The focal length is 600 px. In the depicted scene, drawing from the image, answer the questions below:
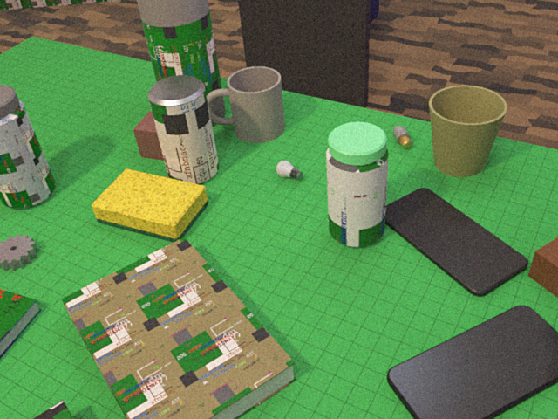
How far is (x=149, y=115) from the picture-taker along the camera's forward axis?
79.4cm

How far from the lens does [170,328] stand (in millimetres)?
544

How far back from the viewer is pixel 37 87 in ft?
3.192

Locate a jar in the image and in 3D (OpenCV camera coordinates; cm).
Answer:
(357, 183), at (7.5, -2.5, 57.7)

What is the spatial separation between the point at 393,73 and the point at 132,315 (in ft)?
7.851

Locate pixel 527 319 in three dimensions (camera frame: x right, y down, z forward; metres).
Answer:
(0.226, 0.100, 0.543)

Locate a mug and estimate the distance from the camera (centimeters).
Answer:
[253,107], 76.7 centimeters

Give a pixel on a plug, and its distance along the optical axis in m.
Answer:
(402, 136), 0.765 m

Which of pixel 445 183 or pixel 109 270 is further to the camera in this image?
pixel 445 183

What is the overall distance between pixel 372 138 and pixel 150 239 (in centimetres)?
27.6

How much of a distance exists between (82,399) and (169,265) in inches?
5.88

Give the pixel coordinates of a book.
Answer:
[177, 340]

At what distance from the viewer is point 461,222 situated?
645 millimetres

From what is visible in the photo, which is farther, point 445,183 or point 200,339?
point 445,183

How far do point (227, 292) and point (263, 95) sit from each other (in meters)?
0.293

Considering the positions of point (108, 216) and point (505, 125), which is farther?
point (505, 125)

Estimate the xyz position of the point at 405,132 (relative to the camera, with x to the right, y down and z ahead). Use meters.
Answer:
(0.163, -0.099, 0.766)

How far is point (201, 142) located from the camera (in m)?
0.707

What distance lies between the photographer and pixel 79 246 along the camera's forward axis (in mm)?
676

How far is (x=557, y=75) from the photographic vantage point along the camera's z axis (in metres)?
2.617

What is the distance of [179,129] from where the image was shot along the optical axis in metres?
0.685
